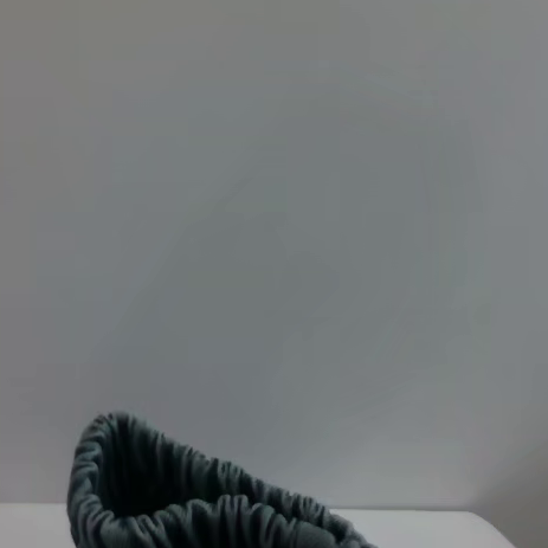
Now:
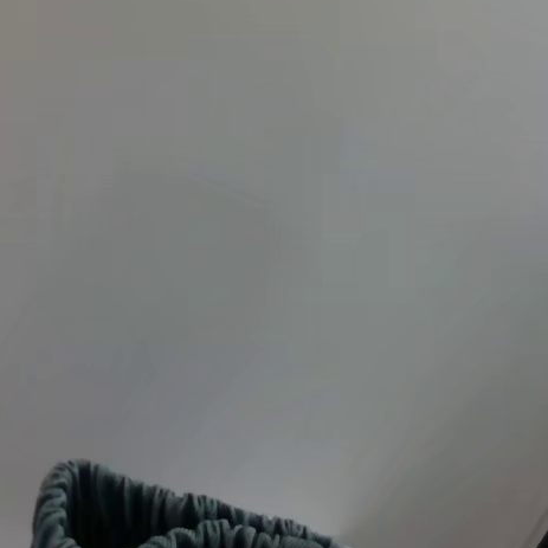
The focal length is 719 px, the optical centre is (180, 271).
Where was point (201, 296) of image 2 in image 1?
[354, 238]
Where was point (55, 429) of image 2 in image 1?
[196, 367]
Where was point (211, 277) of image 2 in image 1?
[366, 218]
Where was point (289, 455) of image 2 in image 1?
[427, 413]
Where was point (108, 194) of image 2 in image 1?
[268, 123]
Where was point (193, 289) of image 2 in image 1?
[346, 230]
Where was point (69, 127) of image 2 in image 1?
[235, 47]
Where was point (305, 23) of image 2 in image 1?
out of view
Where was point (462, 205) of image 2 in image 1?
out of view
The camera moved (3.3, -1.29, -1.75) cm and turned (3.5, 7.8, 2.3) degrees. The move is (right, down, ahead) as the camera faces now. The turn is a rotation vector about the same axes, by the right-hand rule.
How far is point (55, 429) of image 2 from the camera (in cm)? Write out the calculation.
Same point in image 1: (196, 367)
Lens distortion: small
With the camera's turn undone = (196, 367) rotated by (-3.5, -7.8, -2.3) degrees = (102, 414)
Parallax in x = 102 - 55 = 47 px
Pixels from centre = 102 - 180 = -78 px
Depth = (focal length × move right - pixels from centre × move ahead) / parallax = (719 × 3.3 - (-78) × (-1.75)) / 47 = (2372.7 - 136.5) / 47 = 2236.2 / 47 = 47.6 cm
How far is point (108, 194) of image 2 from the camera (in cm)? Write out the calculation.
Same point in image 1: (268, 123)
Lens distortion: small
With the camera's turn undone = (268, 123) rotated by (-3.5, -7.8, -2.3) degrees = (164, 168)
Parallax in x = 164 - 108 = 56 px
Pixels from centre = 164 - 180 = -16 px
Depth = (focal length × move right - pixels from centre × move ahead) / parallax = (719 × 3.3 - (-16) × (-1.75)) / 56 = (2372.7 - 28) / 56 = 2344.7 / 56 = 41.9 cm
